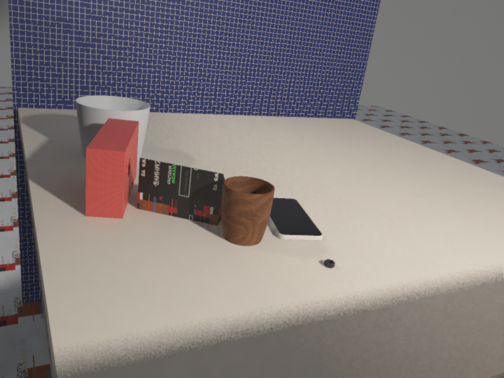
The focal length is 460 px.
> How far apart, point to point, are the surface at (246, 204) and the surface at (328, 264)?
Approx. 138 millimeters
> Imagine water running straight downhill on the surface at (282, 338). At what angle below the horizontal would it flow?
Approx. 0 deg
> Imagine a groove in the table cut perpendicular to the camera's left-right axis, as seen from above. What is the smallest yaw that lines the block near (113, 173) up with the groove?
Approx. 10 deg
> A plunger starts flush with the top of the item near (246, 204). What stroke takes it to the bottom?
Approx. 79 millimeters
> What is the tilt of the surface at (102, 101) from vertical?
Approx. 5 deg
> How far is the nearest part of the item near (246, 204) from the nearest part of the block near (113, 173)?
Approx. 144 millimeters
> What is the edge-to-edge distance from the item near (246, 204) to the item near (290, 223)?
Approx. 23 millimeters
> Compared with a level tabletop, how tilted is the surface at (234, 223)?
Approx. 84 deg
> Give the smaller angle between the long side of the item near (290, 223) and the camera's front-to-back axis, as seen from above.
Approx. 15 deg
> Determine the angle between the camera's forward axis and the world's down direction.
Approx. 70 deg
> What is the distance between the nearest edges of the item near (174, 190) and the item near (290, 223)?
Approx. 50 millimeters
